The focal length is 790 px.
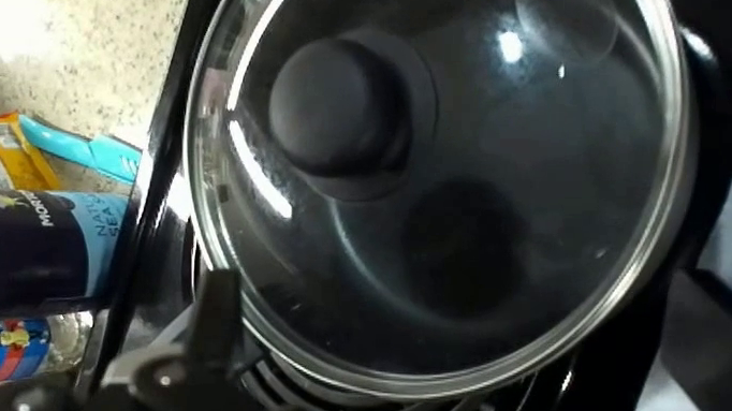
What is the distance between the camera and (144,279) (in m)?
0.50

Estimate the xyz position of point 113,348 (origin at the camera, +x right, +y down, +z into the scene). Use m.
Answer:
(-0.167, 0.094, 0.508)

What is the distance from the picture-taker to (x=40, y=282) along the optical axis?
1.558 feet

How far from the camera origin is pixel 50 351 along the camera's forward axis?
56.1cm

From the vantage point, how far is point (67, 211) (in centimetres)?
49.7

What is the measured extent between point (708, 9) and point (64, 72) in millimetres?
474

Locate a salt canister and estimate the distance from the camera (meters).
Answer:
(28, 255), 0.464 meters

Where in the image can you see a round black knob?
(333, 105)

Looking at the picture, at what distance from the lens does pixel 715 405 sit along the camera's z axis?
5.76 inches

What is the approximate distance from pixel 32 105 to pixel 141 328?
249mm

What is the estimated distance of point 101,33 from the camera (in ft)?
1.94

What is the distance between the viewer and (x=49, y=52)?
62.5 centimetres

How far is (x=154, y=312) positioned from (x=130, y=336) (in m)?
0.03

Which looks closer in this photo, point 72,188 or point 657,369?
point 657,369

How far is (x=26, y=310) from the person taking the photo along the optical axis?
485 mm

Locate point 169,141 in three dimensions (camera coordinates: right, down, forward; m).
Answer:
(-0.120, -0.039, 0.471)

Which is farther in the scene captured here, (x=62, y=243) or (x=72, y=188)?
(x=72, y=188)

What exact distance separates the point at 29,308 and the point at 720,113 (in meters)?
0.40
